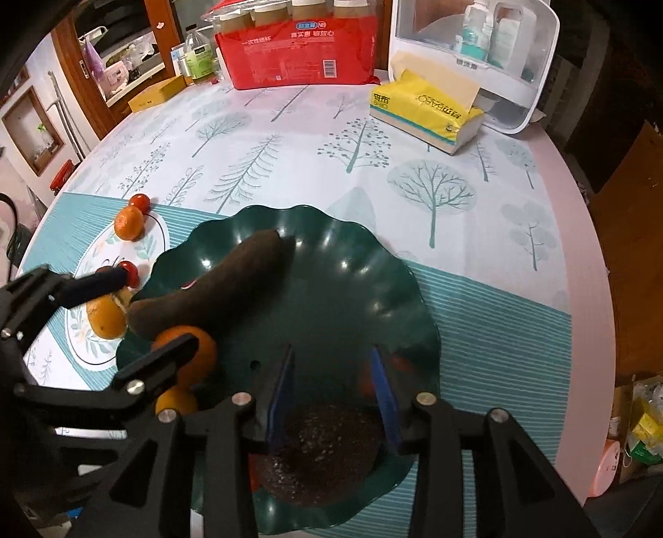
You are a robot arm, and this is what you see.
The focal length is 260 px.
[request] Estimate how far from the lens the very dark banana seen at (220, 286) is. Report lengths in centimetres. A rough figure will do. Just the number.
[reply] 16
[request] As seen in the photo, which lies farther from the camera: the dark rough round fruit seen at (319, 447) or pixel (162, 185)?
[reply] pixel (162, 185)
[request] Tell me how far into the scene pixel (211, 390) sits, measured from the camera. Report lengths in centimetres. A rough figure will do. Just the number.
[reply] 16
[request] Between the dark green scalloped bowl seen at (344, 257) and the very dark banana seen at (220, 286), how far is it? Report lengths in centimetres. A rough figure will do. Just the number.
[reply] 9
